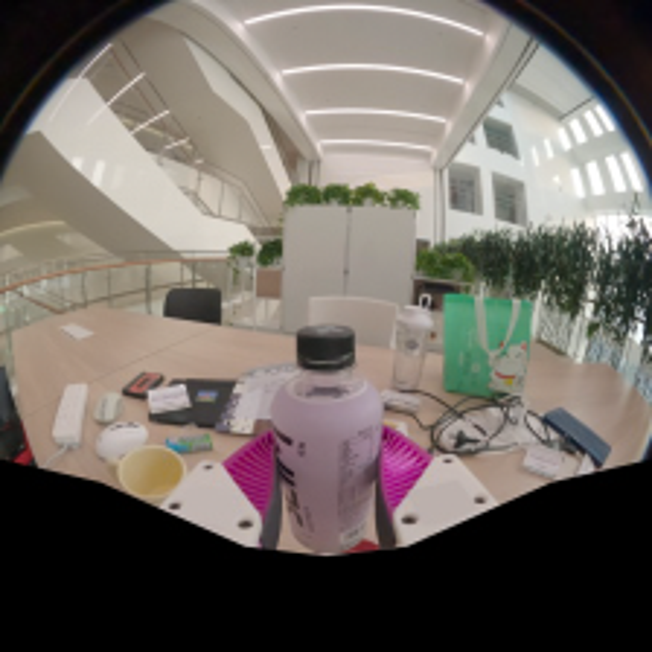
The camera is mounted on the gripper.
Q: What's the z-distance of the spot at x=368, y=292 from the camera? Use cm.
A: 283
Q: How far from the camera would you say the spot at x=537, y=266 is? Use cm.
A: 243
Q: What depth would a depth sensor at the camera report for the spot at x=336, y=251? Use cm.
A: 280
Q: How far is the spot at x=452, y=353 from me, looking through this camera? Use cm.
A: 59
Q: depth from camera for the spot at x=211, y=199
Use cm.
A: 433
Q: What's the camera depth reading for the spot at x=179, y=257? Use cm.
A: 333
